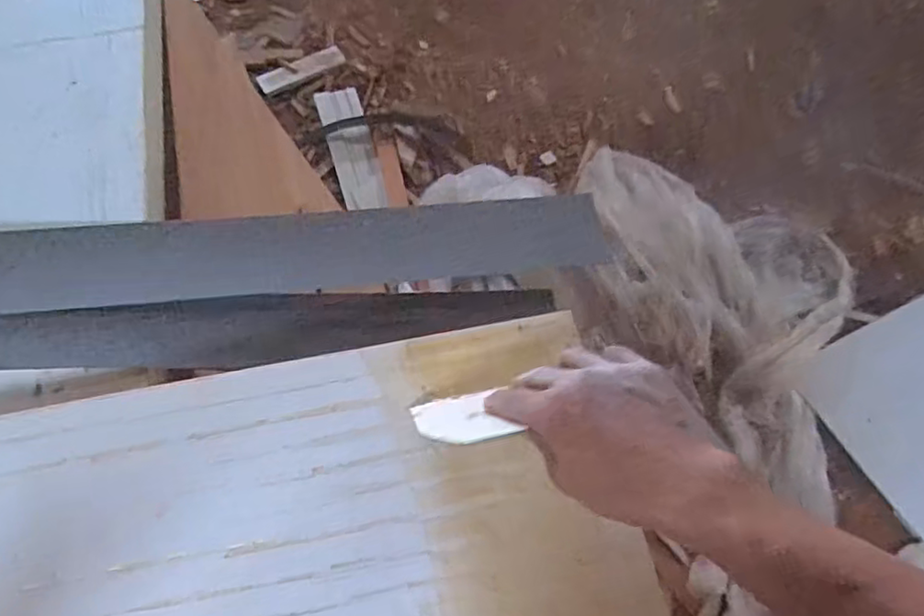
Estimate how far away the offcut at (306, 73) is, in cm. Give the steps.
Edge pixels: (260, 88), (343, 54)
Real size ≈ 23.5 cm
Apparent size = √((343 - 260)² + (88 - 54)²) = 90 px
Focal length ≈ 650 px
Depth = focal length × real size / apparent size = 650 × 23.5 / 90 = 169.7 cm
